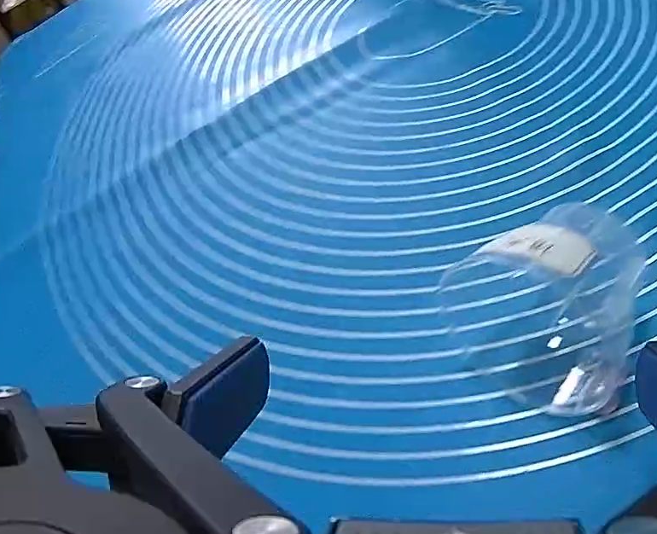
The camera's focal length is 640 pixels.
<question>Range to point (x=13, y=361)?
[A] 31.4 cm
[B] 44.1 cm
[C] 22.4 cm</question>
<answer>[A] 31.4 cm</answer>
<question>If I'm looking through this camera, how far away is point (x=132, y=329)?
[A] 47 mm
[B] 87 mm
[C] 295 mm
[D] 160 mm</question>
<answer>[C] 295 mm</answer>
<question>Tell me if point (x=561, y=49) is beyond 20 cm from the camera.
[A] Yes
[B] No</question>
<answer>[A] Yes</answer>
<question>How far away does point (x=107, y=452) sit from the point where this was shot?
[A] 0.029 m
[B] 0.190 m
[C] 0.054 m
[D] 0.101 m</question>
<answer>[D] 0.101 m</answer>
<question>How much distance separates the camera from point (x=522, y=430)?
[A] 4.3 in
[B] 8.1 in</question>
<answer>[B] 8.1 in</answer>
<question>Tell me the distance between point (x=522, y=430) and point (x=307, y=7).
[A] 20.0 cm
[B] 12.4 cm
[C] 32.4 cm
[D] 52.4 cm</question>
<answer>[C] 32.4 cm</answer>
